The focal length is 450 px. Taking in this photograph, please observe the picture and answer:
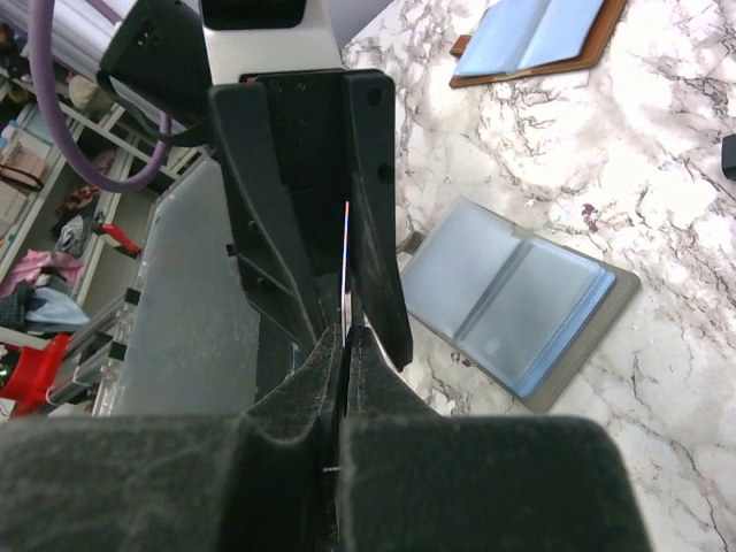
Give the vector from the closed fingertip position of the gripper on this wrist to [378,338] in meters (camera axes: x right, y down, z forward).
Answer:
(0.009, 0.005, 0.037)

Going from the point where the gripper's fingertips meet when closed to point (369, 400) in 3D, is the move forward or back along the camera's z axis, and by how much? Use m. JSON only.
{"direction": "back", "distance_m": 0.063}

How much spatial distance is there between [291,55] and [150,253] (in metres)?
0.851

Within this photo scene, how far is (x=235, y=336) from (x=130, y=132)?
2605 mm

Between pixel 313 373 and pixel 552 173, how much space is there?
30.5cm

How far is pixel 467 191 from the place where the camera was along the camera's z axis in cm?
39.9

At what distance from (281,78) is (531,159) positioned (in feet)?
0.819

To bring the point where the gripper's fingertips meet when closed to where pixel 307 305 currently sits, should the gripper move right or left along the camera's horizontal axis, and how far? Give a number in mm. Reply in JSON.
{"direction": "left", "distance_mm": 19}

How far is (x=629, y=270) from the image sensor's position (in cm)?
27.8

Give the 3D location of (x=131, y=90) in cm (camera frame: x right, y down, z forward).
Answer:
(-12.5, -9.8, 23.2)

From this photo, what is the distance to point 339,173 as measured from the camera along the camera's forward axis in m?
0.201

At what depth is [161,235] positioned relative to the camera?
0.932 meters

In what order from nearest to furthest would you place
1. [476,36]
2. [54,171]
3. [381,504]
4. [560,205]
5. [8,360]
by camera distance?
1. [381,504]
2. [560,205]
3. [476,36]
4. [8,360]
5. [54,171]

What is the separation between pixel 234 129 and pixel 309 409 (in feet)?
0.422

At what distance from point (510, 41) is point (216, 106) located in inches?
14.23

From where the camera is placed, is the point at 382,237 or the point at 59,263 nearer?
the point at 382,237

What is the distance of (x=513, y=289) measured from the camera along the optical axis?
1.021 ft

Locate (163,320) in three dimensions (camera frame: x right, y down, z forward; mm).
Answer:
(-341, 67, 735)

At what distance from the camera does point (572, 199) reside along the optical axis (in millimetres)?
326

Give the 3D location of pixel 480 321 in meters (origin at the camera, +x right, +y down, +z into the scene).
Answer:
(0.076, 0.030, 0.318)

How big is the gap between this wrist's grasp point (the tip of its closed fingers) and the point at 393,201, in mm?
70

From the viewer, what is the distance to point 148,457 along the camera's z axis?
0.032 metres

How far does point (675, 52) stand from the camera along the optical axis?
0.319 m

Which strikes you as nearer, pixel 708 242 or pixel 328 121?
pixel 328 121

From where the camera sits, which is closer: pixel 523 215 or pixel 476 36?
pixel 523 215

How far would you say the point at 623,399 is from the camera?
25.0 cm

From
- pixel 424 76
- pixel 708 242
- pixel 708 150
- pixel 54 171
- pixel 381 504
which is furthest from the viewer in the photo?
pixel 54 171
